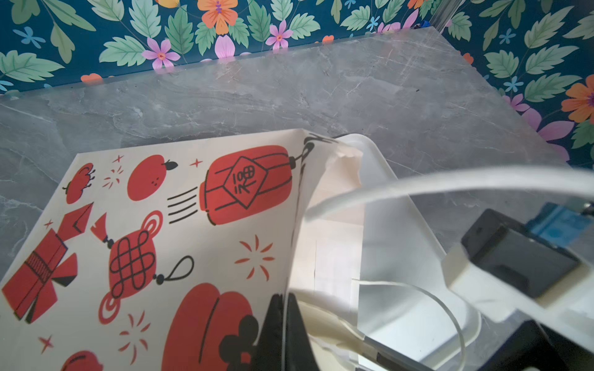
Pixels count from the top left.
Operator: What's the camera's distance to the spot at 56,135? I need it in centimetres. No need to be exact.
Robot: 32 centimetres
Operator: Report the depth value at the spot at 431,56. I need it in centimetres. No need to be exact.
Robot: 50 centimetres
Operator: Looking at this photo, what's the depth of the spot at 182,249? I need it in centimetres. No need to be exact.
Robot: 17 centimetres
Operator: Give me the range from the camera to the spot at 218,82. I need it in centimetres. No need to be exact.
Robot: 40 centimetres
